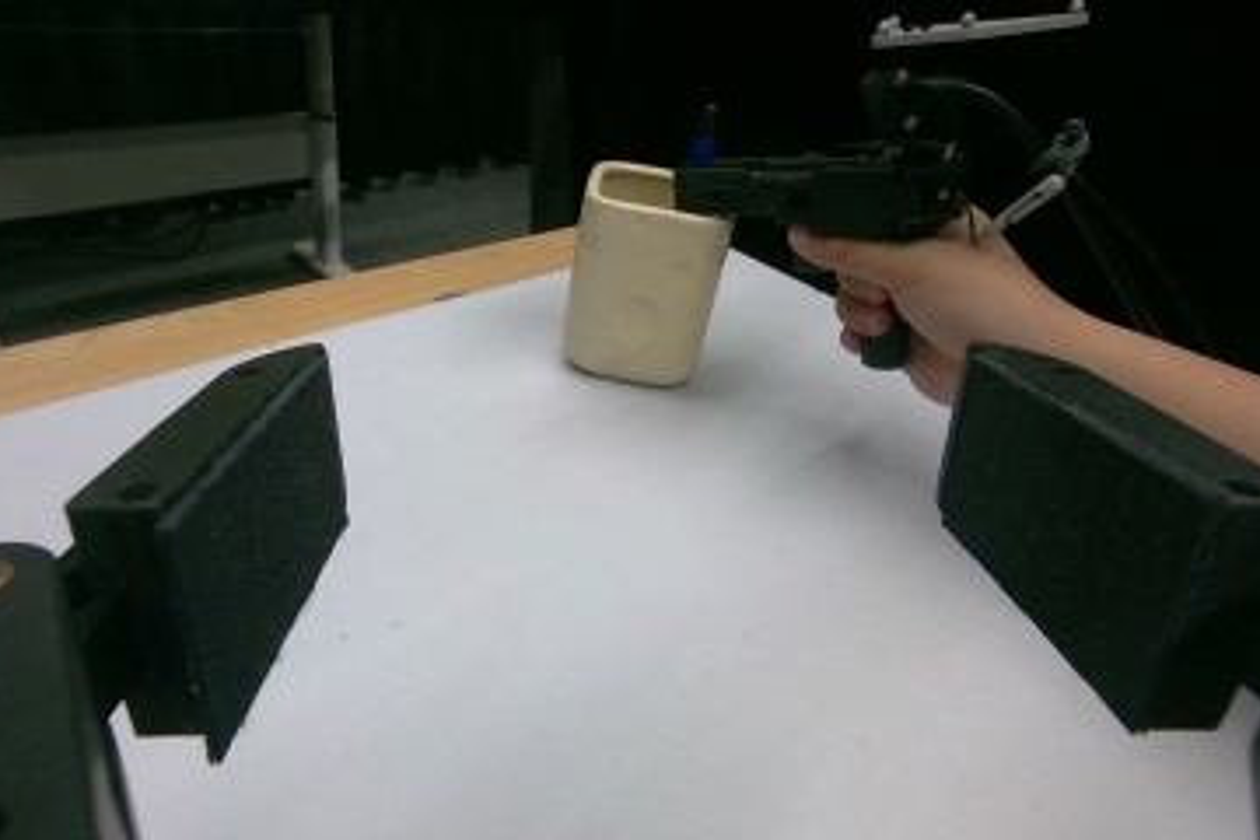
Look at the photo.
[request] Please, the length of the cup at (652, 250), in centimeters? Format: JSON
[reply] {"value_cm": 12.5}
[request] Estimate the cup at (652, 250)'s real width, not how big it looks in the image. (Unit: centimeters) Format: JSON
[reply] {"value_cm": 7.8}
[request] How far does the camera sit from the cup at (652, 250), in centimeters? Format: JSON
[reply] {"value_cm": 40.0}
